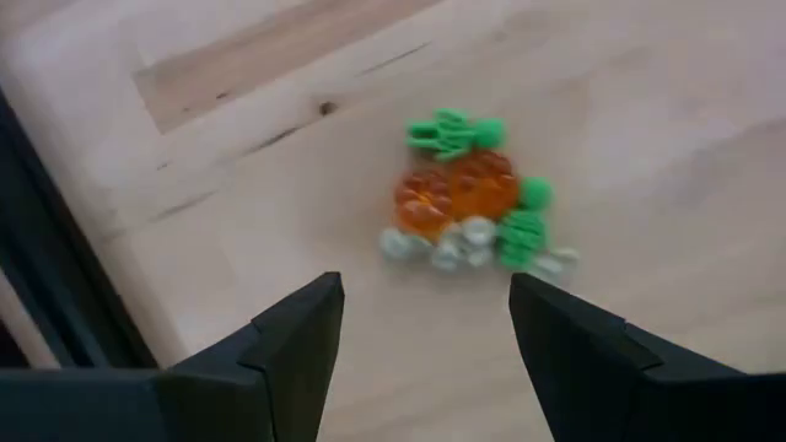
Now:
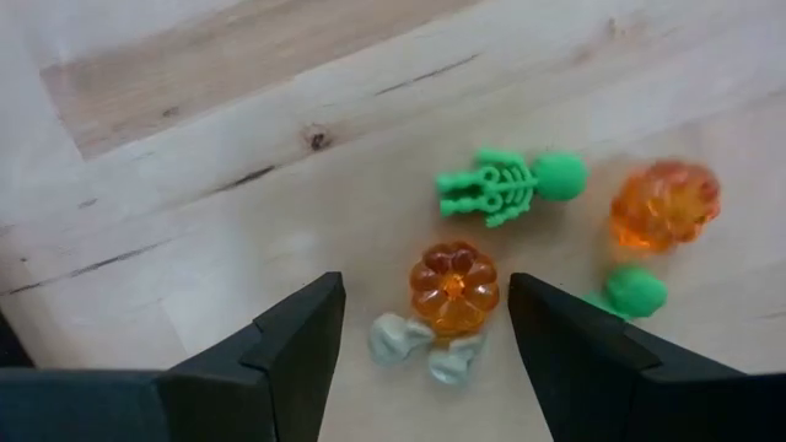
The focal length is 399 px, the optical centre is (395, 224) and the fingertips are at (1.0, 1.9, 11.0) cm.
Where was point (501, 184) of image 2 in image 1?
[450, 132]
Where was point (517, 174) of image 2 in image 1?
[460, 127]
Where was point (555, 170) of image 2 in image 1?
[485, 128]
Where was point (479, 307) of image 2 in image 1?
[443, 212]
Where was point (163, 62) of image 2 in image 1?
[219, 60]
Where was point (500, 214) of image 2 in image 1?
[449, 152]
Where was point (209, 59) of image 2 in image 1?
[249, 56]
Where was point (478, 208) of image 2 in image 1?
[437, 144]
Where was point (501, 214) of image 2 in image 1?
[450, 152]
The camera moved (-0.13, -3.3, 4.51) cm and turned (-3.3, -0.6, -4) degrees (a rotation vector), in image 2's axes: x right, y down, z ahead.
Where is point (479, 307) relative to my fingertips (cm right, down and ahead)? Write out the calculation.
Match in image 1: (443, 212)
Lens distortion: small
Without the rotation = (443, 212) rotated by (3.3, 0.6, 4) degrees = (449, 192)
Disparity in y = 192 - 307 = -115 px
Pixels from centre = 192 - 224 = -32 px
Depth = (focal length · move down - pixels from centre · move ahead) / disparity = (399 · (-3.3) - (-32) · 4.51) / (-115) = (-1316.7 - (-144.32)) / (-115) = -1172.38 / (-115) = 10.2 cm
Right of the camera = (x - centre x) · depth / focal length = (479 - 395) · 10.2 / 399 = 2.1 cm
Down from the camera = (y - centre y) · depth / focal length = (307 - 224) · 10.2 / 399 = 2.1 cm
From the fingertips = (right, down, depth) - fingertips = (2.1, 2.1, 10.2) - (1.0, 1.9, 11.0) = (1.1, 0.2, -0.8) cm
Between the fingers? yes
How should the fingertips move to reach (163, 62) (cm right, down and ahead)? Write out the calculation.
Match in image 1: (219, 60)
Lens distortion: small
Without the rotation = (219, 60) rotated by (3.3, 0.6, 4) degrees = (232, 21)
Disparity in x = 232 - 163 = 69 px
Pixels from centre = 232 - 395 = -163 px
Depth = (focal length · move right - pixels from centre · move ahead) / disparity = (399 · (-0.13) - (-163) · 4.51) / 69 = (-51.87 - (-735.13)) / 69 = 683.26 / 69 = 9.9 cm
Right of the camera = (x - centre x) · depth / focal length = (163 - 395) · 9.9 / 399 = -5.8 cm
Down from the camera = (y - centre y) · depth / focal length = (62 - 224) · 9.9 / 399 = -4.0 cm
From the fingertips = (right, down, depth) - fingertips = (-5.8, -4.0, 9.9) - (1.0, 1.9, 11.0) = (-6.8, -5.9, -1.1) cm
Between the fingers? no
